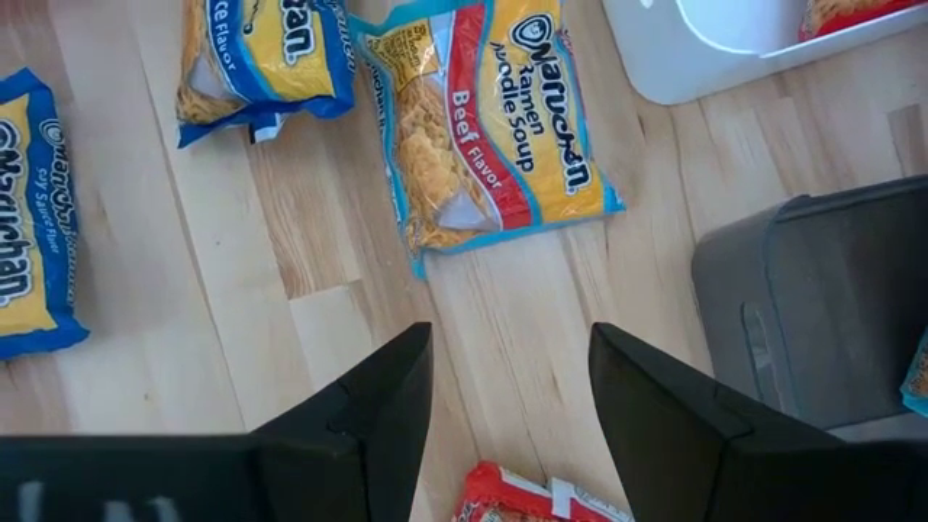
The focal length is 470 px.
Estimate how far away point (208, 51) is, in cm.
22.1
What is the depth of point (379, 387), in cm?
7.2
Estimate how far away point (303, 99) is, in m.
0.21
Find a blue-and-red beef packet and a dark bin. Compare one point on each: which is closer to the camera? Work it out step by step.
Blue-and-red beef packet: at (486, 123), depth ≈ 22.7 cm
Dark bin: at (812, 303), depth ≈ 25.5 cm
Comparison: 22.7 < 25.5
Closer to the camera: blue-and-red beef packet
